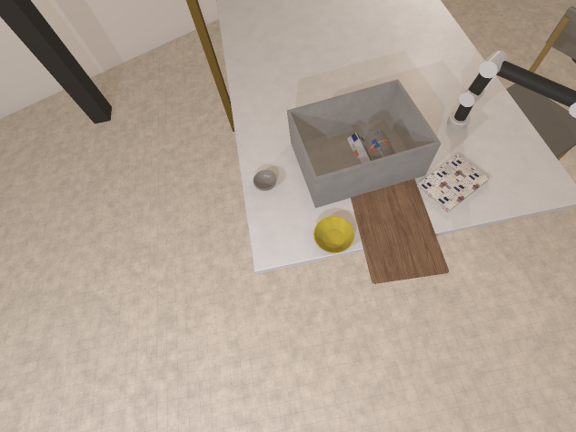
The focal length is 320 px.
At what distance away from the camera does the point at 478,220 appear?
1.020 meters

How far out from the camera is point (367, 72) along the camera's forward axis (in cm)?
137.6

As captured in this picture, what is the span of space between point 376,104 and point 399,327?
111.5cm

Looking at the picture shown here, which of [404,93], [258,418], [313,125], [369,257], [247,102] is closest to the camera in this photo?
[369,257]

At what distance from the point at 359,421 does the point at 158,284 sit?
50.30 inches

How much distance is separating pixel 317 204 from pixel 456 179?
47.5 centimetres

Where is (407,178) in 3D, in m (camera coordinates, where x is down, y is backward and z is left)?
(-0.129, -1.096, -0.408)

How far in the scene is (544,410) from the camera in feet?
4.700

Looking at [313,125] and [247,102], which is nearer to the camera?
[313,125]

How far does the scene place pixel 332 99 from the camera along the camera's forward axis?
1.090 metres

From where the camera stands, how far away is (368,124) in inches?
48.77

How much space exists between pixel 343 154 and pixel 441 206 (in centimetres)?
38.0

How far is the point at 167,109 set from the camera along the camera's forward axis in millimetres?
2547

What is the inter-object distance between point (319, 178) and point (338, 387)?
1.127m

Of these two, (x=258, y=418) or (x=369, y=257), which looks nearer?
(x=369, y=257)

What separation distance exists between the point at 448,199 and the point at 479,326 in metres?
0.941

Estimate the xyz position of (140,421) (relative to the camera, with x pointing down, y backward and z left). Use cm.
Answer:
(99.8, -156.5, 71.6)

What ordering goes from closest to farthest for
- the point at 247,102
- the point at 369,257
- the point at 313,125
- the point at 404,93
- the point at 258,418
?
the point at 369,257 < the point at 404,93 < the point at 313,125 < the point at 247,102 < the point at 258,418

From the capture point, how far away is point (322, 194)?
103.2 centimetres

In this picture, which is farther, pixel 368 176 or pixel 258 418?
pixel 258 418

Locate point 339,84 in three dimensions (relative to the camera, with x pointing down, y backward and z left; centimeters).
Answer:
(-55.5, -135.7, -21.8)

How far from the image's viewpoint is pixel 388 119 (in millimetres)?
1242

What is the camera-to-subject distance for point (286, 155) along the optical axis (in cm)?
121.1
